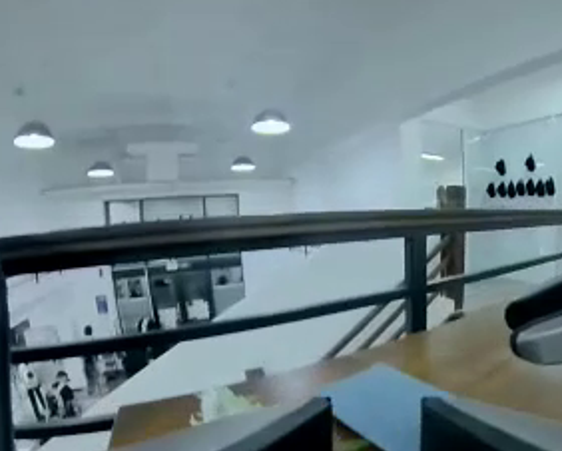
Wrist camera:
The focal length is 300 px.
Of the pair point (x=110, y=314) and point (x=333, y=38), the one farther out is point (x=110, y=314).
In this image, the depth of point (x=475, y=8) is roughly 6.3 ft.
Point (x=190, y=118) is at a depth of 16.6 ft.
Measured from the camera, the farther of point (x=228, y=202) and point (x=467, y=326) is point (x=228, y=202).
Looking through the camera, point (x=116, y=142) is about 17.4 ft away.
Point (x=110, y=314) and point (x=190, y=118) sit about 13.0 ft from each other.
